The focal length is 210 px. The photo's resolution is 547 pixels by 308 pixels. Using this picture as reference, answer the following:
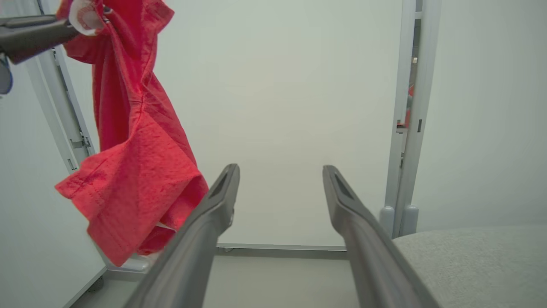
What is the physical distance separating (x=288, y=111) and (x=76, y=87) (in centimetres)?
62.2

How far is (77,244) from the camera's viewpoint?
0.566 m

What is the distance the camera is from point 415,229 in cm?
57.2

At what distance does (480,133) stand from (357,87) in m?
0.319

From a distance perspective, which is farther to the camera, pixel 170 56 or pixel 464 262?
pixel 170 56

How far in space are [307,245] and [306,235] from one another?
0.114 ft

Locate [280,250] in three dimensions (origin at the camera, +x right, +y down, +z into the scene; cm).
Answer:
(2.4, 34.4, 74.4)

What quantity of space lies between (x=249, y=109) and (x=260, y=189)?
0.787 feet

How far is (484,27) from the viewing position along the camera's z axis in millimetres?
431

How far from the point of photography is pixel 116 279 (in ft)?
2.300

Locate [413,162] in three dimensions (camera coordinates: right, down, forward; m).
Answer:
(0.364, 0.021, 0.532)

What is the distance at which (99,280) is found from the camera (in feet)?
2.209

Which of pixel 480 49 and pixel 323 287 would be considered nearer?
pixel 480 49

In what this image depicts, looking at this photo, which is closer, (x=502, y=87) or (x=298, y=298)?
(x=502, y=87)

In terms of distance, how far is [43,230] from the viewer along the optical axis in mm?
492

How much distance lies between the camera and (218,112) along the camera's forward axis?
573 millimetres

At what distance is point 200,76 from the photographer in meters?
0.545
